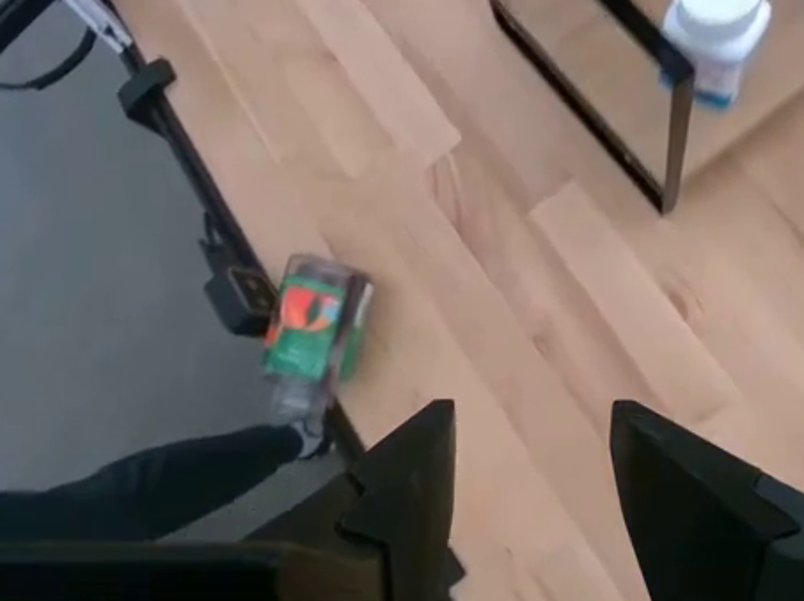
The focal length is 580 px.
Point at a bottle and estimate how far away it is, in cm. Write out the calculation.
Location: (315, 337)
Endpoints: (291, 420), (336, 262)
Apparent size = sqrt((336 - 291)**2 + (420 - 262)**2) = 164 px
Real size ~ 11.6 cm
Depth = focal length * real size / apparent size = 580 * 11.6 / 164 = 41.0 cm
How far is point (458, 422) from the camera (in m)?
0.417
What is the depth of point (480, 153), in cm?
43.9
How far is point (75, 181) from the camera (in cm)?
160.9
